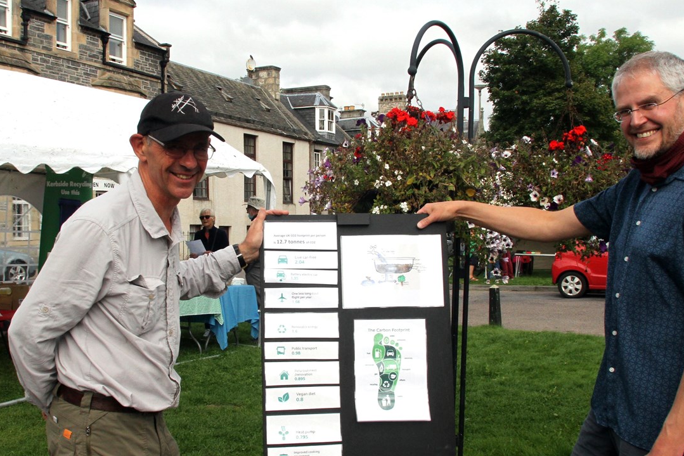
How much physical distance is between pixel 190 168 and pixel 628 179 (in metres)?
1.63

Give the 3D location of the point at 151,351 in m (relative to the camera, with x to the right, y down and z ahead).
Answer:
(-0.62, 0.40, 2.27)

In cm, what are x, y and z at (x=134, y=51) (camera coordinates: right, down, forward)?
(-693, -588, 2345)

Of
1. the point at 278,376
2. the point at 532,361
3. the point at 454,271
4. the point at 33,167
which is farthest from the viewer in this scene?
the point at 532,361

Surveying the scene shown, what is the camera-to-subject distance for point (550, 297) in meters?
18.2

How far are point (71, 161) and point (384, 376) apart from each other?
5330mm

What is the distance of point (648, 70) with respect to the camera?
7.83 ft

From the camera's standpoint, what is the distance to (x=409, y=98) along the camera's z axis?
4.12 metres

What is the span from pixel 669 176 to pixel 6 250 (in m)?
11.6

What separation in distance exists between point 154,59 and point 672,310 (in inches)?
944

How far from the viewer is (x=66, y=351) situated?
224cm

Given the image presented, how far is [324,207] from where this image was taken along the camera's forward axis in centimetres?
428

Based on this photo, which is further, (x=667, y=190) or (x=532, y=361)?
(x=532, y=361)

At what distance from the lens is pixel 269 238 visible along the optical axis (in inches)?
112

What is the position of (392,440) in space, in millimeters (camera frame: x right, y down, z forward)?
(203, 861, 2878)

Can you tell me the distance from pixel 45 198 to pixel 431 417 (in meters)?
9.23

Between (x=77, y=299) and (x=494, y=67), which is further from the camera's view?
(x=494, y=67)

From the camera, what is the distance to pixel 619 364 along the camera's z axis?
8.15 ft

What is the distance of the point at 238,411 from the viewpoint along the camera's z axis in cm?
640

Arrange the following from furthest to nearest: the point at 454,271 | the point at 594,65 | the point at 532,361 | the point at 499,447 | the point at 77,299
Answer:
1. the point at 594,65
2. the point at 532,361
3. the point at 499,447
4. the point at 454,271
5. the point at 77,299

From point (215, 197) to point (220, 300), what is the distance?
66.3ft

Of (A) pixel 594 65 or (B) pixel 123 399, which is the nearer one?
(B) pixel 123 399

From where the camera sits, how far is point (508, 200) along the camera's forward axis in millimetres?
4200
